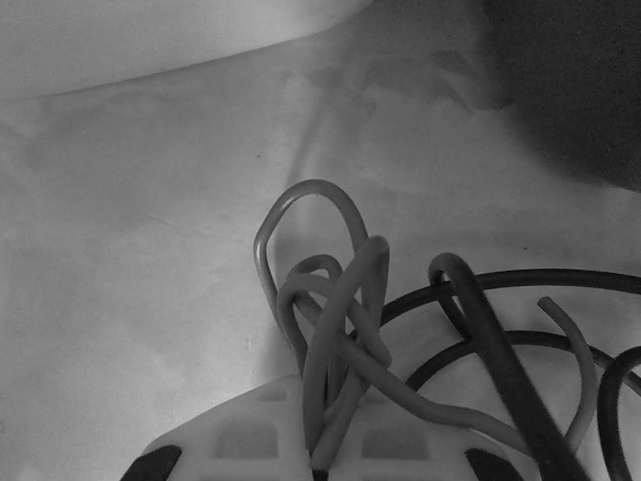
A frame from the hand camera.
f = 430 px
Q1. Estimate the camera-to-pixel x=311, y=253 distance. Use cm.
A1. 10.5 centimetres

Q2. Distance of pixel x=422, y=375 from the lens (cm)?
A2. 9.8 centimetres

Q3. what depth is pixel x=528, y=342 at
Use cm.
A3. 10.1 centimetres

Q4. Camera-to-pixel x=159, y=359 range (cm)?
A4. 9.6 centimetres

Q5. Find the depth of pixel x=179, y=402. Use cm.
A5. 9.4 centimetres

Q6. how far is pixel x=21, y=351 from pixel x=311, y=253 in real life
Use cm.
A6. 6.9 centimetres

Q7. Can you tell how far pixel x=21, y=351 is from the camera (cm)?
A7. 9.5 centimetres

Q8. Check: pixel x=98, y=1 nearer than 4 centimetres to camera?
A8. No

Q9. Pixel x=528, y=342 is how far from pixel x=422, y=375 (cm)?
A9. 2.7 centimetres

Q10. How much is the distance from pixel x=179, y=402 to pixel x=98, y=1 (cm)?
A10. 8.2 centimetres

